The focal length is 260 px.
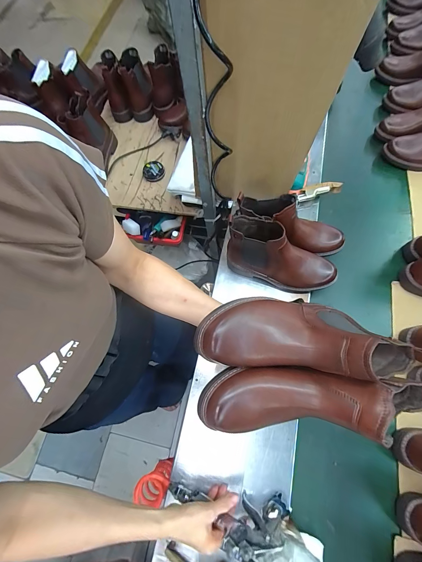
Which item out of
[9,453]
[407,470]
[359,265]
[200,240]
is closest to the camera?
[9,453]

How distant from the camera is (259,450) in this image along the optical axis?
51.9 cm

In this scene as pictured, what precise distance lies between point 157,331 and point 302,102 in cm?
49.0

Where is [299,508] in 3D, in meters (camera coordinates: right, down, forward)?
(0.169, 0.438, 0.503)

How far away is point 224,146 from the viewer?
50.0cm

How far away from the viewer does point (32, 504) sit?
0.328 meters

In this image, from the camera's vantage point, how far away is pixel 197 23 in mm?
337

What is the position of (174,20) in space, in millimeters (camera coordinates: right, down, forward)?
(-48, -341, 342)

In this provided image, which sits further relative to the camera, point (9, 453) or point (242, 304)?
point (242, 304)

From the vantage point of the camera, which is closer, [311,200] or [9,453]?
[9,453]

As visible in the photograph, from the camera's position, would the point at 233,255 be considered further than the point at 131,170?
No

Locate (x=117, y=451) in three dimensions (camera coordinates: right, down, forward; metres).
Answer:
(-0.444, 0.807, 1.238)

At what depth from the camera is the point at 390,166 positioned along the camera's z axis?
80.0cm

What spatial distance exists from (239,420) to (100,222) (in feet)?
1.002

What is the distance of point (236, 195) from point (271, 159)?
0.485 ft

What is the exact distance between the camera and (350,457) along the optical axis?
22.81 inches

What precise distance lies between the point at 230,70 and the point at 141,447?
1.435 metres

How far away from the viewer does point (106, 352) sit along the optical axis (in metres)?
0.395

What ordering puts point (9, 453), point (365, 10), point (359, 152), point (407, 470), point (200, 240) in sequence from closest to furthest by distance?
point (9, 453) < point (365, 10) < point (407, 470) < point (359, 152) < point (200, 240)

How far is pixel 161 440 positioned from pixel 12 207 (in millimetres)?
1344

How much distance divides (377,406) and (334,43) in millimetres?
485

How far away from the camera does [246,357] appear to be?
0.363m

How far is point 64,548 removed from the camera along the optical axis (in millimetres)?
329
